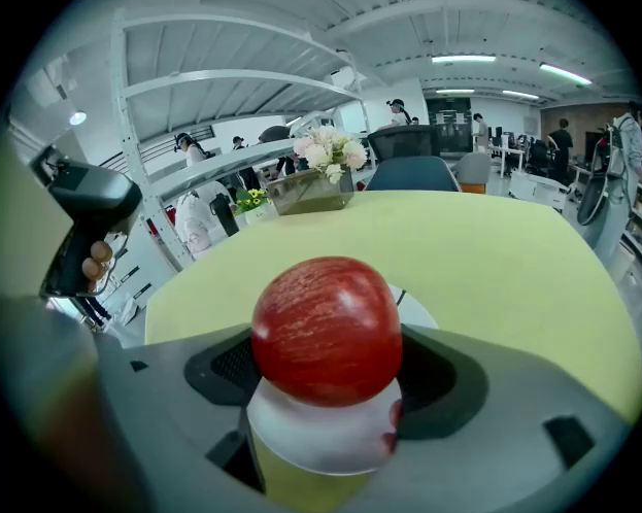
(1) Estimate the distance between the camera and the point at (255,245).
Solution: approx. 12.9 inches
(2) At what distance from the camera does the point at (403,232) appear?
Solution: approx. 8.6 inches
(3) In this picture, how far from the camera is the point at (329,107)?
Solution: approx. 54.2 inches
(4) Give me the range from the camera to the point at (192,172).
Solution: approx. 18.3 inches
